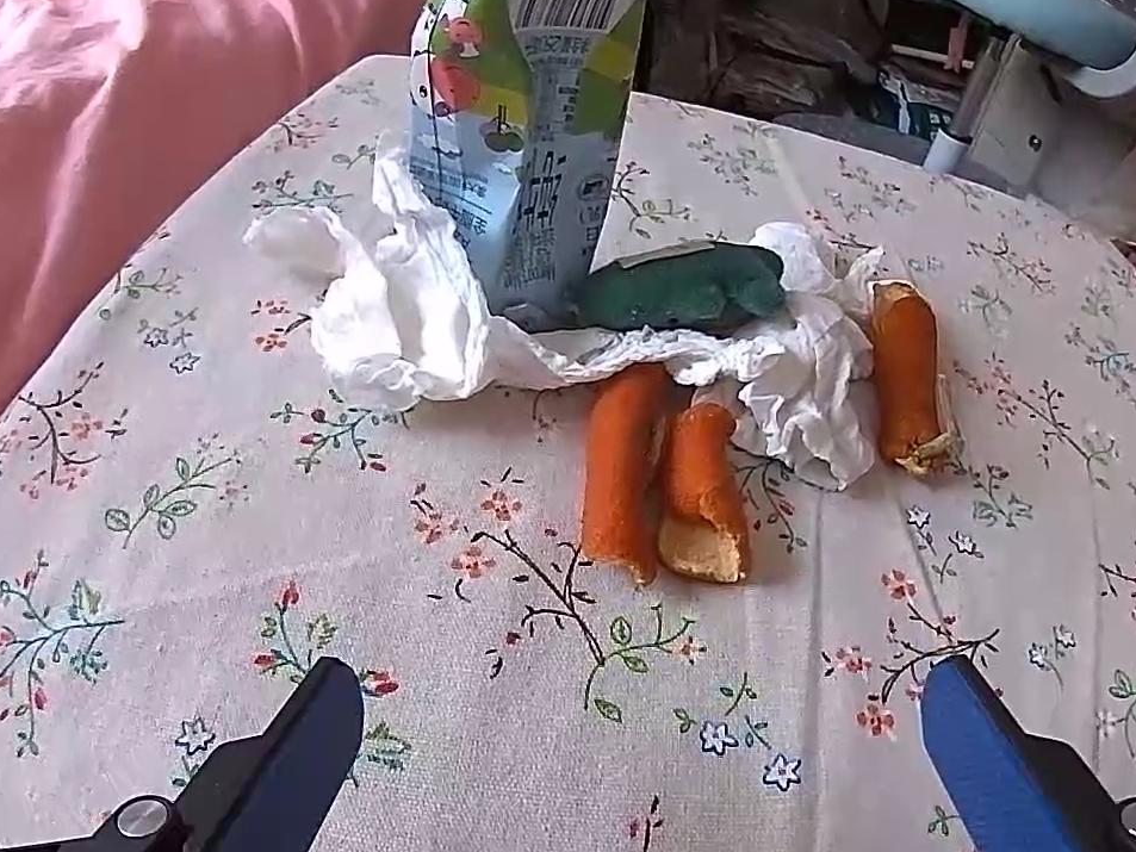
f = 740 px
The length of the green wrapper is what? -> 2.5 in
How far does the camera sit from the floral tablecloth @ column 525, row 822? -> 5.7 in
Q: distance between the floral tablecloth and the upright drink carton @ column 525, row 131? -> 6.7 in
